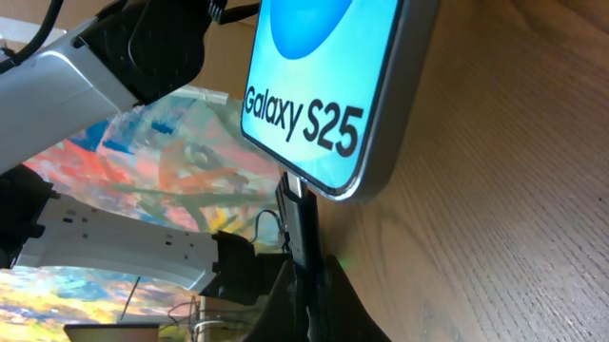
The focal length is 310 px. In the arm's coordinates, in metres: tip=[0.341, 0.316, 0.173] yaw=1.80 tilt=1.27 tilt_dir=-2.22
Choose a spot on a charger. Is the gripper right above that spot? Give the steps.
Charger: pixel (297, 214)
Going straight down, the gripper lands at: (604, 290)
Gap right in the image ≈ 0.018 m (measured parallel to the ground, though from here the point appears left of the landing spot)
Gap up in the image ≈ 0.016 m
Image right, in the arm's axes = (cos(yaw), sin(yaw)) = (cos(1.80), sin(1.80)) = (-0.227, 0.974)
Image up, in the arm's axes = (-sin(yaw), cos(yaw)) = (-0.974, -0.227)
Move = gap right · image right + gap up · image up = 0.018 · (-0.227, 0.974) + 0.016 · (-0.974, -0.227) = (-0.020, 0.014) m
Target = tip + move = (0.341, 0.316) + (-0.020, 0.014) = (0.321, 0.330) m
Distance to move = √((-0.020)² + 0.014²) = 0.024 m
Lined up (within 0.02 m)? 0.024 ≥ 0.02, so no
